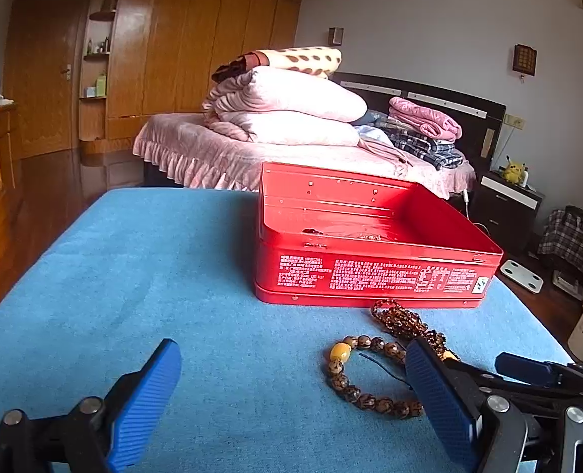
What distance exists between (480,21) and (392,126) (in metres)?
1.532

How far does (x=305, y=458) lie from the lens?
5.45 inches

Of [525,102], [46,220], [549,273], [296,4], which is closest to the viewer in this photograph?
[46,220]

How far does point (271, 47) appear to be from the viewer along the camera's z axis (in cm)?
345.7

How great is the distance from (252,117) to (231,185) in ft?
0.982

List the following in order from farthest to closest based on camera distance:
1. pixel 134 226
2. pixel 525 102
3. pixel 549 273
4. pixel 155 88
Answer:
pixel 155 88 > pixel 525 102 > pixel 549 273 > pixel 134 226

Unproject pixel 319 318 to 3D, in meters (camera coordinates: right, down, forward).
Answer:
(0.023, 0.068, 0.252)

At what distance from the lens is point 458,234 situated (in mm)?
354

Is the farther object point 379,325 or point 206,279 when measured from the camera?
point 206,279

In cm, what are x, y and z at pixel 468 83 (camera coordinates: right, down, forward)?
(151.4, -135.1, 211.7)

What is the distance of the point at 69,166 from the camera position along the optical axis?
2375 mm

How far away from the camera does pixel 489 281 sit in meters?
0.278

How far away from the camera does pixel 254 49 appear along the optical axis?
3.339 metres

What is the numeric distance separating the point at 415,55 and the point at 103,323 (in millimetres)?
3163

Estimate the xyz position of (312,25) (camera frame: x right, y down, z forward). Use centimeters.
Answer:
(25.7, -271.5, 328.6)

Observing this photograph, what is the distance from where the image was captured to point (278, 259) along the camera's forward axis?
0.243 metres

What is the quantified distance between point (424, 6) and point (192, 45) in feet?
8.099

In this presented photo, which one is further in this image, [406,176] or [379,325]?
[406,176]

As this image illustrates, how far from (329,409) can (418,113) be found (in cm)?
192.5

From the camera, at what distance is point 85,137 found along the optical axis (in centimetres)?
278.4

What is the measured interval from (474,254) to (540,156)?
2435mm

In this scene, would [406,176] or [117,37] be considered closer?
[406,176]

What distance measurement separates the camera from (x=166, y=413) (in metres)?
0.151
